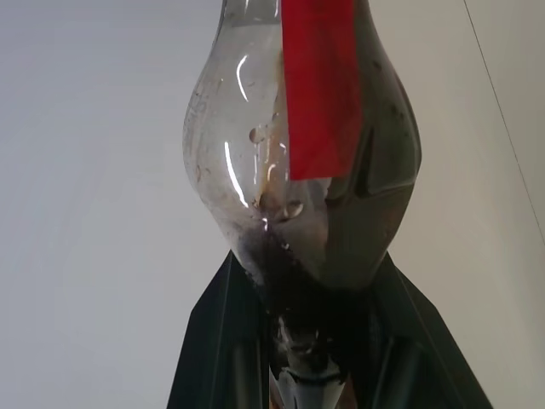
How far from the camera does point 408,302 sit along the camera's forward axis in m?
0.066

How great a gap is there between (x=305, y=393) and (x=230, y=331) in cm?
2.7

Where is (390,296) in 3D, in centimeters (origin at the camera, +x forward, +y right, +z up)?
(6.6, 2.3, -1.8)

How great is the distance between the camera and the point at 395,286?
6.7 cm

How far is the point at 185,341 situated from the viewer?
0.061m

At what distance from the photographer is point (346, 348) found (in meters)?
0.071

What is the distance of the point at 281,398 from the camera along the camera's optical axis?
0.249 feet

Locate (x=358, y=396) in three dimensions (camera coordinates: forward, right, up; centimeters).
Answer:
(7.1, 1.8, -4.1)

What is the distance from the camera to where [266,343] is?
66mm

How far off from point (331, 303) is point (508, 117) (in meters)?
0.260

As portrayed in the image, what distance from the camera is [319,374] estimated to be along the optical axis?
0.071 m

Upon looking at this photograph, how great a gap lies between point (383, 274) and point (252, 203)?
32 mm

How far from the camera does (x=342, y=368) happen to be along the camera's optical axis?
7.2cm

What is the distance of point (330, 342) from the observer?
0.069 metres

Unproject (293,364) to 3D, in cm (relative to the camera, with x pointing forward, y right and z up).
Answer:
(7.1, 0.4, -3.3)

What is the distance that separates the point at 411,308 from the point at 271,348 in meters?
0.030

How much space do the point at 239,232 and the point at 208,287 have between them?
0.014 m
